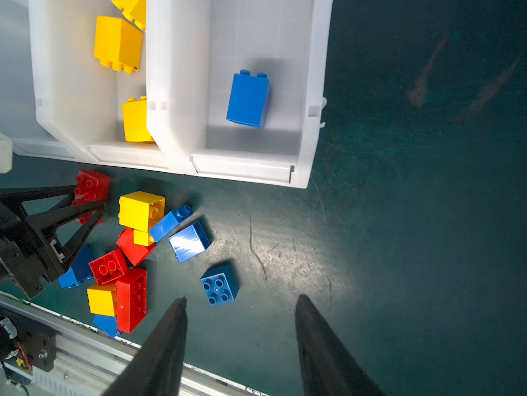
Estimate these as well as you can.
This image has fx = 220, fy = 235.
A crop window is centered on the yellow lego at pixel 119,37. To re-center it on the blue lego at pixel 251,89, which way should it slide, left or right?
=> right
Reading the image from left to right, which do you come to first, the yellow lego at pixel 119,37 or the blue lego at pixel 251,89?
=> the yellow lego
A caption banner slides in from one edge of the photo. From which edge, bottom or top, must it come to cover the blue lego at pixel 251,89 before the small blue plastic brick at pixel 179,215?
=> top
Would a gripper nudging the small blue plastic brick at pixel 179,215 straight to the image's vertical midline push it left or right?
=> right
If the small blue plastic brick at pixel 179,215 were pushed sideways toward the image's middle, would it go left or right?
=> right
